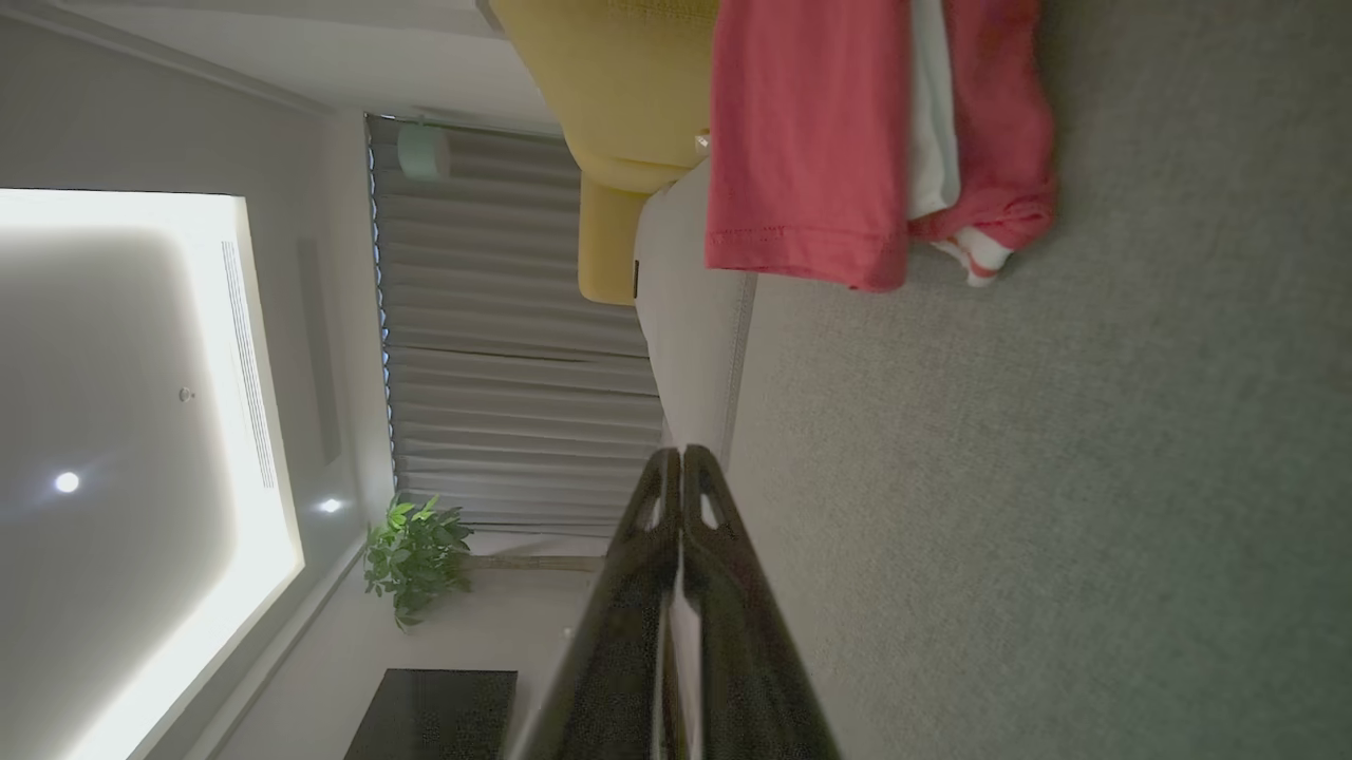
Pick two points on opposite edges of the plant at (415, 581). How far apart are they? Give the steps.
True size ≈ 75.0 cm
Edge pixels: (413, 624), (420, 509)
Apparent size = sqrt((420 - 413)^2 + (624 - 509)^2) = 115 px
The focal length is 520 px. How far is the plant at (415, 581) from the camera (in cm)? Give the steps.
Depth = focal length * true size / apparent size = 520 * 75.0 / 115 = 339.1 cm
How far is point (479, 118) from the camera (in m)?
3.076
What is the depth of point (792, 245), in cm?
22.5
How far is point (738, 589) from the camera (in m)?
0.067
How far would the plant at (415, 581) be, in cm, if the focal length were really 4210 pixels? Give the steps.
Depth = focal length * true size / apparent size = 4210 * 75.0 / 115 = 2745.7 cm
